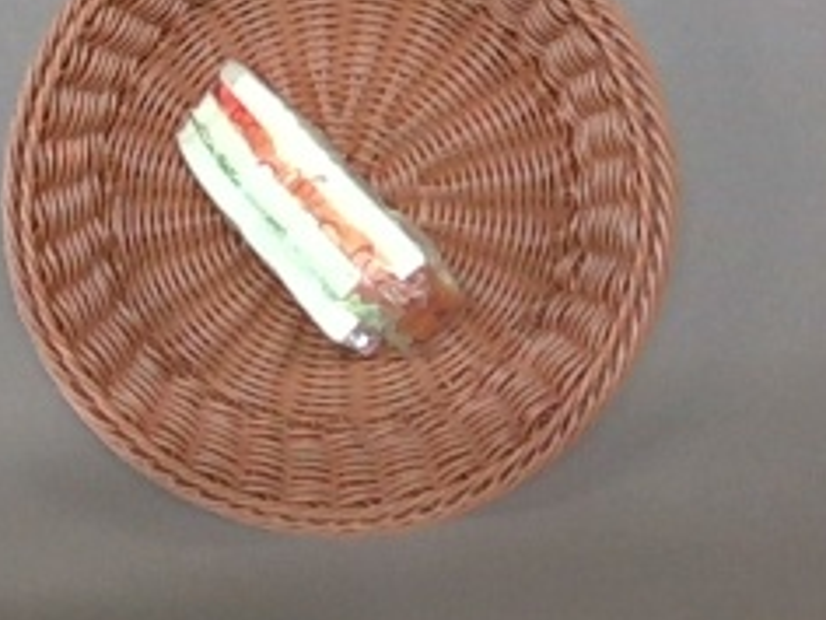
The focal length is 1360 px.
Comparing the sandwich with the basket located at <106, 176>, which is smaller in real life?
The sandwich
left or right: which way should the basket located at <106, 176> move to be centred horizontally in the shot?
Right
Left or right: which way does the sandwich travel to reach the basket located at <106, 176> in this shot?
Left
